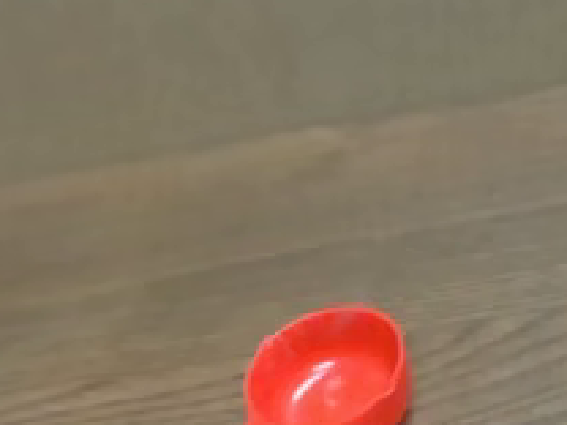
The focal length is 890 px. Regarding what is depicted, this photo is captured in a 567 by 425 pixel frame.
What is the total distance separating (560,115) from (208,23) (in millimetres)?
238

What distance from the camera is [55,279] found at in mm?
517

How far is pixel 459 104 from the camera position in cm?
59.7

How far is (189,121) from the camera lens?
630mm

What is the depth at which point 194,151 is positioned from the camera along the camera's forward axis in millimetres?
633

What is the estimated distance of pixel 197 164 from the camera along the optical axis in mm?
608

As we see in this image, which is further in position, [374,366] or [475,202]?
[475,202]

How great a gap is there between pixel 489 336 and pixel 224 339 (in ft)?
0.412

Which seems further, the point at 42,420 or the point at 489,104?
the point at 489,104

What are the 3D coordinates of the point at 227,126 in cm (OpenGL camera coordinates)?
(-3.6, 6.0, -63.0)

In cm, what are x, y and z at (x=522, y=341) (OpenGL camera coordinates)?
(10.2, -5.5, -36.8)

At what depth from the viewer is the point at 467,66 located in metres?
0.593

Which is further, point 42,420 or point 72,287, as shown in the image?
point 72,287

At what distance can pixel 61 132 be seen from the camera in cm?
64.3

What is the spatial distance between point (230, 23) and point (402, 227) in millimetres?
205

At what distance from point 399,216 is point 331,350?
14.3cm

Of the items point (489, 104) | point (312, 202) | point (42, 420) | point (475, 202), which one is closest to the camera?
point (42, 420)

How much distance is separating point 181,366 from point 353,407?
103 mm

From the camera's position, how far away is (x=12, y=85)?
0.631 m

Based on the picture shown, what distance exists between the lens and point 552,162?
1.633ft

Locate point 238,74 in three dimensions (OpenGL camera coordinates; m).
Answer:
(-0.028, 0.093, -0.611)

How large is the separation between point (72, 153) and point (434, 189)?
27.8 cm

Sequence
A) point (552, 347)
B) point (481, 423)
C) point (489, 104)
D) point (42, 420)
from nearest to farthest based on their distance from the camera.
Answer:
point (481, 423)
point (552, 347)
point (42, 420)
point (489, 104)
